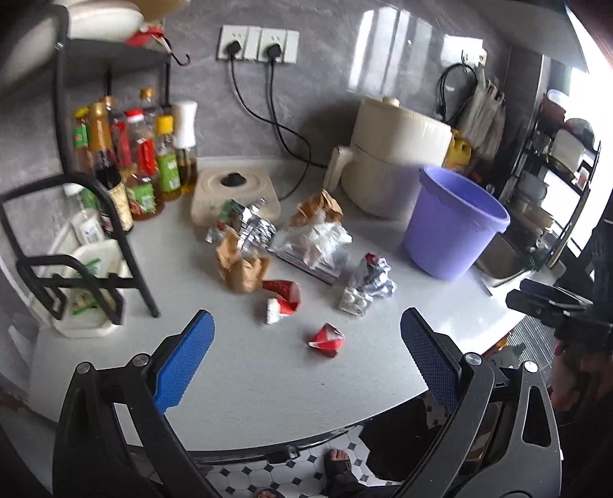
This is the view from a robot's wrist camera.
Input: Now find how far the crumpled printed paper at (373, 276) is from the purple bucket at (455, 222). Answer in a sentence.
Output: I get 16.2 cm.
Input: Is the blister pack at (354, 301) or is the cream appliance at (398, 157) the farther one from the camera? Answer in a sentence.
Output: The cream appliance is deeper.
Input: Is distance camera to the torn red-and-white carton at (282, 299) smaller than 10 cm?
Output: No
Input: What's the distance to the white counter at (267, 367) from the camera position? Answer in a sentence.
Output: I'd say 24.0 cm.
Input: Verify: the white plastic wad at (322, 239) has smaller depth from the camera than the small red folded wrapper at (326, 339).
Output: No
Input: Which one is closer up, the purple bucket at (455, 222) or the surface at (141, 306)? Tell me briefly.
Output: Closer: the surface at (141, 306)
